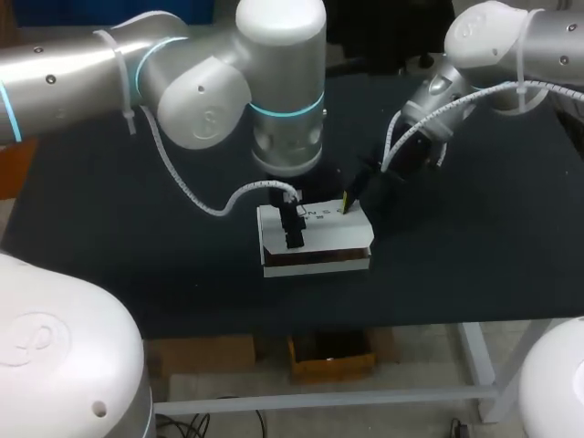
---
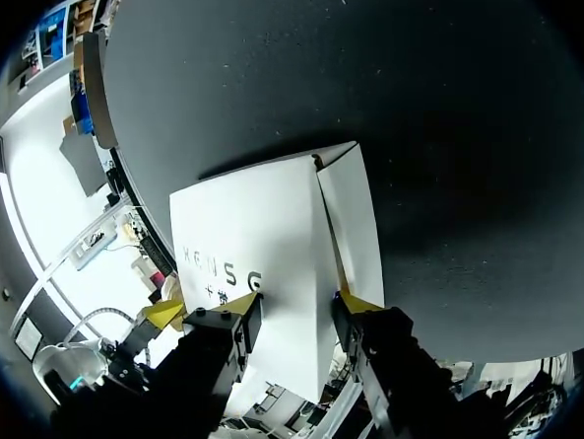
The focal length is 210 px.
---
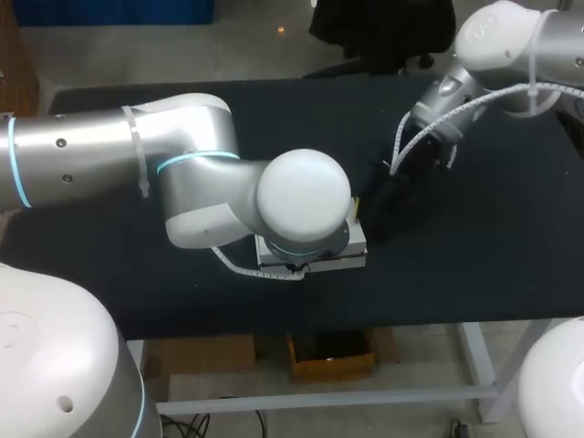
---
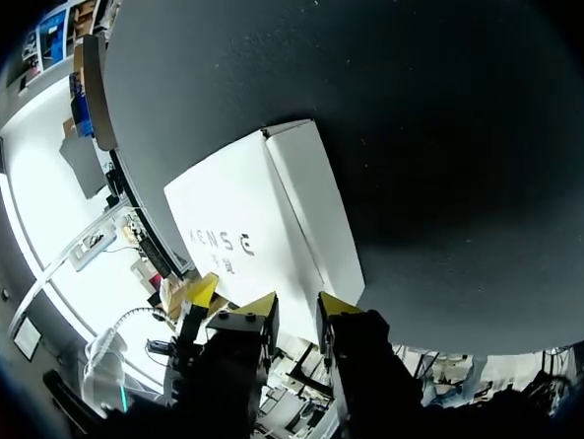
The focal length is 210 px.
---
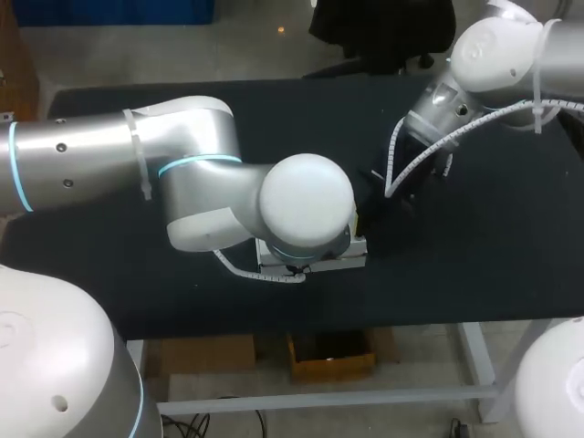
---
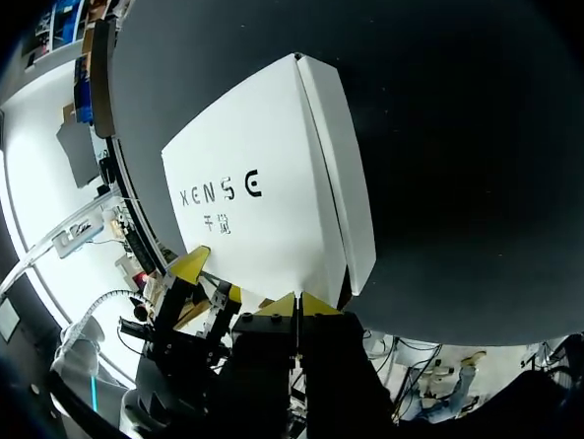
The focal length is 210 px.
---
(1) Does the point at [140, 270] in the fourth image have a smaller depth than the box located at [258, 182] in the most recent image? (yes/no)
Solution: no
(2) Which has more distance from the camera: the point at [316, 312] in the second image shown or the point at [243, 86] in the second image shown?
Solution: the point at [243, 86] in the second image shown
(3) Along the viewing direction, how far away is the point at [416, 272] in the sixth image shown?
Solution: 130 millimeters
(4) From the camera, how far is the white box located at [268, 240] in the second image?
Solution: 104 millimeters
